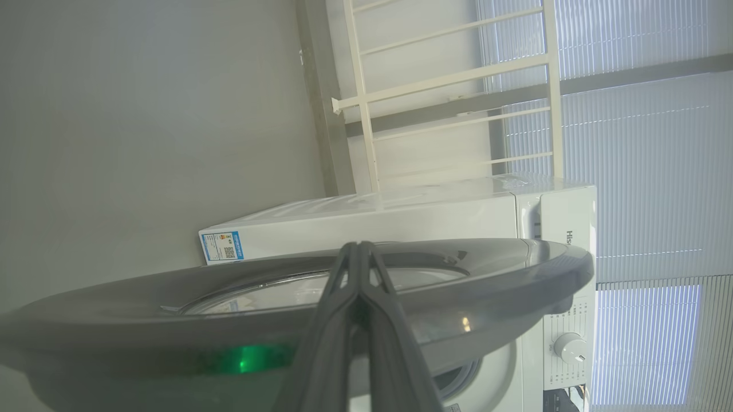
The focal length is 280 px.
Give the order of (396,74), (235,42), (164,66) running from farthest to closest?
1. (396,74)
2. (235,42)
3. (164,66)

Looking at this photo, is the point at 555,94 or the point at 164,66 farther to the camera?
the point at 555,94

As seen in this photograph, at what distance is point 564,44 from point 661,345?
1288 millimetres

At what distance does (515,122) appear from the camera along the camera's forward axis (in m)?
1.013

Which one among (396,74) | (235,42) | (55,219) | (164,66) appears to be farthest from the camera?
(396,74)

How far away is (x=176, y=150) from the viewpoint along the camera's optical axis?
1.950ft

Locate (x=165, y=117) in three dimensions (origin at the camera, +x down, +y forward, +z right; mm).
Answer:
(-171, 574, -419)

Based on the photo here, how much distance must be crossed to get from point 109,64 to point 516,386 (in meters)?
0.941

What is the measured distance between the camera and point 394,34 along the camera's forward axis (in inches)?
39.42

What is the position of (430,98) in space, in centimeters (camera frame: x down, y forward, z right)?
(-38.1, 105.6, 24.6)

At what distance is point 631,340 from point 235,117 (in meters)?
1.723

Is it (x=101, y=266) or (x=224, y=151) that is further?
(x=224, y=151)

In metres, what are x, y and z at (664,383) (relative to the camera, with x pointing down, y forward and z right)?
(0.797, 1.106, 1.287)

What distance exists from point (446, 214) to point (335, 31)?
97.1 cm

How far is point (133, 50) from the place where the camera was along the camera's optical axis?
52.0 cm

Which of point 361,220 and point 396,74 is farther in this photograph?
point 396,74

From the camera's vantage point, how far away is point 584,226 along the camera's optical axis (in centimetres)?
42.1

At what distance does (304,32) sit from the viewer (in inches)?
41.28

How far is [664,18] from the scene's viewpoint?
2.819 ft

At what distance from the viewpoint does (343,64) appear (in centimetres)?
111.3

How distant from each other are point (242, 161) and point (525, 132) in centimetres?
96.0

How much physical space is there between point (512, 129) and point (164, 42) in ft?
3.501

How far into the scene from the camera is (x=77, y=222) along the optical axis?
421 millimetres
